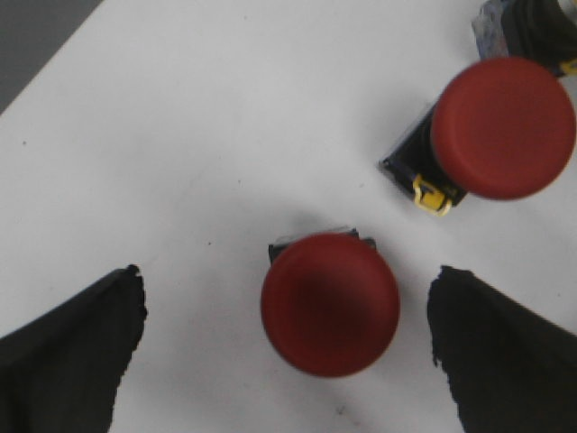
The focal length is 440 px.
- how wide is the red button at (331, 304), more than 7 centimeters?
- No
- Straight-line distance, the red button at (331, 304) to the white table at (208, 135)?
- 10.7 centimeters
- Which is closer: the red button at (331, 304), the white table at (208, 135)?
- The red button
